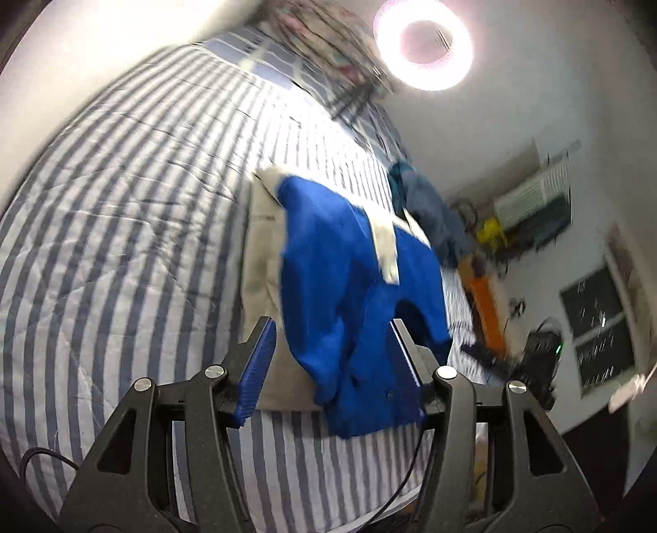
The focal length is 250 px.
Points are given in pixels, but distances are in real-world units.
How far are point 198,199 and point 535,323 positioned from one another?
146.21 inches

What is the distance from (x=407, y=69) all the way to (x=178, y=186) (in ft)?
2.107

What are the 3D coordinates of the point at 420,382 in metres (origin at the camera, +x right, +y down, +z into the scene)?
(0.030, 0.041, 0.072)

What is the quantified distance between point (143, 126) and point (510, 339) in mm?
2242

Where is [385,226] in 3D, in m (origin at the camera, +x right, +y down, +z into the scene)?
(0.075, -0.043, 0.326)

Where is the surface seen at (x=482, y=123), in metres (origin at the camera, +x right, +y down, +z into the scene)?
(1.259, -1.109, 1.573)

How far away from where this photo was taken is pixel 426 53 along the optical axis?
0.479 metres

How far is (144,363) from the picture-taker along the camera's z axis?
0.142 meters

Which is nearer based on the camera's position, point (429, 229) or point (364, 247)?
point (364, 247)

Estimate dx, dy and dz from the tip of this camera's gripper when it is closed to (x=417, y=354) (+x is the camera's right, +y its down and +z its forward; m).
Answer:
(0.034, 0.001, -0.044)

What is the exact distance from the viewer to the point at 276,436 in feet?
0.596

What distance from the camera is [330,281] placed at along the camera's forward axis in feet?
0.657

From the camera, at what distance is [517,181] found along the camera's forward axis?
207.5cm

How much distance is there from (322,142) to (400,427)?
0.557 metres

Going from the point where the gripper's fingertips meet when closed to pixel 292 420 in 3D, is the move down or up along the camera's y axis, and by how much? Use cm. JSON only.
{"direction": "down", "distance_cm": 11.7}

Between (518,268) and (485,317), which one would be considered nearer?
(485,317)

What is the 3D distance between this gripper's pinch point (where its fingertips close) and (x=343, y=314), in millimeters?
82

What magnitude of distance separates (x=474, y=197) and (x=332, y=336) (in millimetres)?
2717

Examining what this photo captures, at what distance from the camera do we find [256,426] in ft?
0.576

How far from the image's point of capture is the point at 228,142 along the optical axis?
1.021 feet

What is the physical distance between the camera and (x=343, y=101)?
2.189 ft

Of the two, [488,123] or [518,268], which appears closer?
[488,123]

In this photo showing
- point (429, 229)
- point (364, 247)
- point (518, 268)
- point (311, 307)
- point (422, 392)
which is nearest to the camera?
point (422, 392)

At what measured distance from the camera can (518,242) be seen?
202.5 centimetres

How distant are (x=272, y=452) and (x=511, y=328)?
2122mm

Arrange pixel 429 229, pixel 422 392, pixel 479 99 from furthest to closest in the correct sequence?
pixel 479 99, pixel 429 229, pixel 422 392

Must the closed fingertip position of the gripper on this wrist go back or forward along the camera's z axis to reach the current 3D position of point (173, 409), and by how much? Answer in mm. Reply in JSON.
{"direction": "back", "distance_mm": 70}
